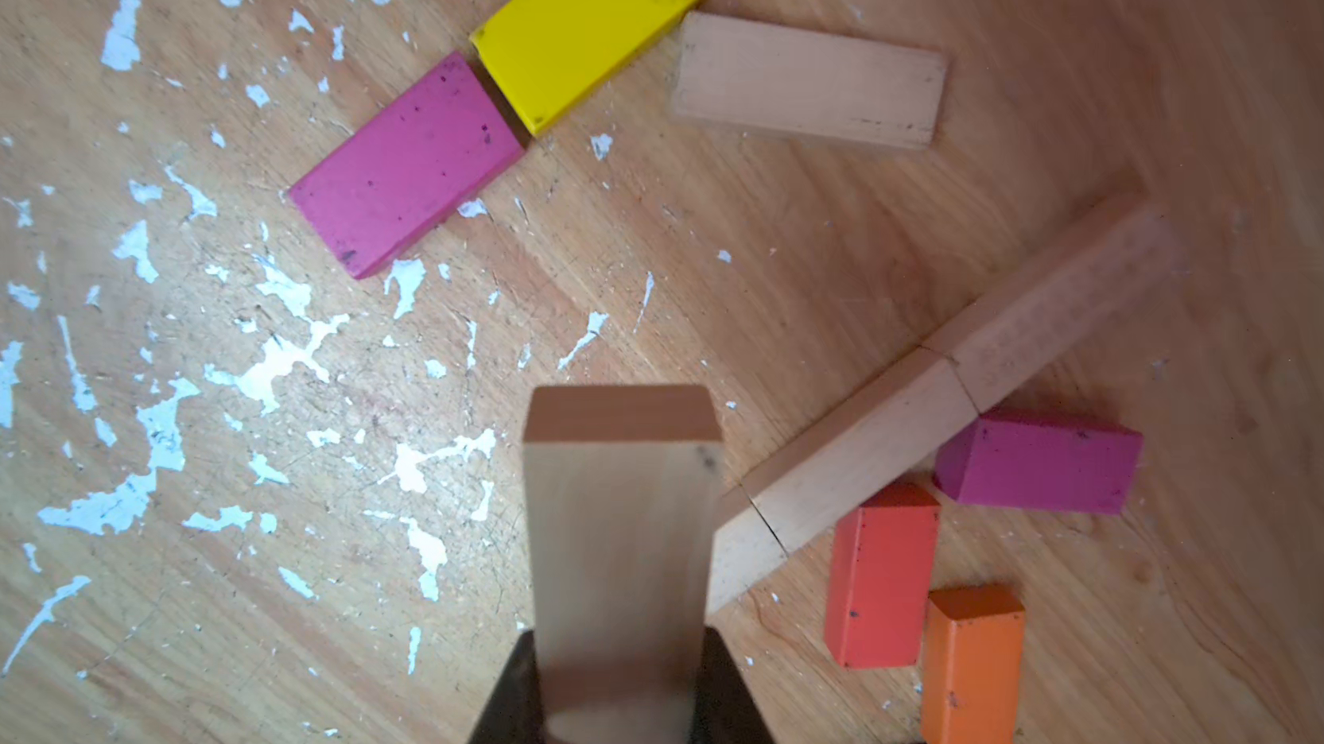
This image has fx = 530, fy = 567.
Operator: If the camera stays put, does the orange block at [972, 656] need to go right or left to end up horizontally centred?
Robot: left
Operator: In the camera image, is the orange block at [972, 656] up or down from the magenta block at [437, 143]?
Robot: down
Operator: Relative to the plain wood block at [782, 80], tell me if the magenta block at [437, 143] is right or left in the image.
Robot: left
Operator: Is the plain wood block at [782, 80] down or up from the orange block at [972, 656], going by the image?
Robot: up
